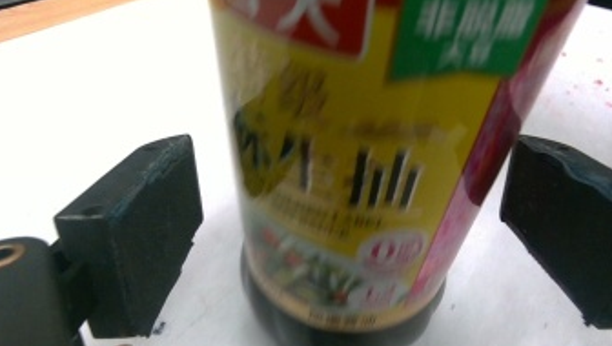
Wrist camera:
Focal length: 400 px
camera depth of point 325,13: 47 mm.
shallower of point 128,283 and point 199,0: Point 128,283.
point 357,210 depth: 67 mm.
